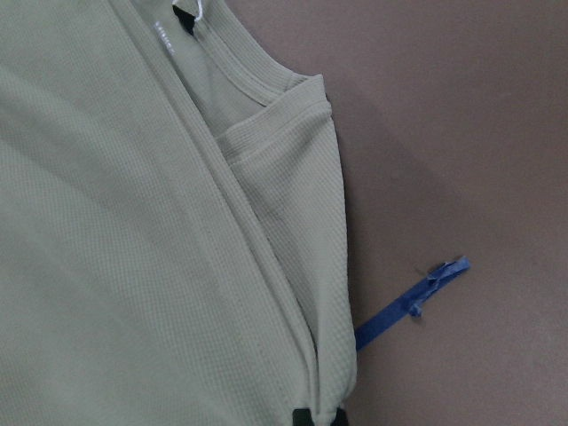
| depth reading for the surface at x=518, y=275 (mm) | 223 |
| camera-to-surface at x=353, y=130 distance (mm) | 237 |
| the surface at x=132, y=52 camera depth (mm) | 253 |
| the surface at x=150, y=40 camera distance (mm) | 253 |
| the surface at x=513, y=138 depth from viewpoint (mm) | 226 |
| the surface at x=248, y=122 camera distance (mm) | 243 |
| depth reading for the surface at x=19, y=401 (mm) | 232 |
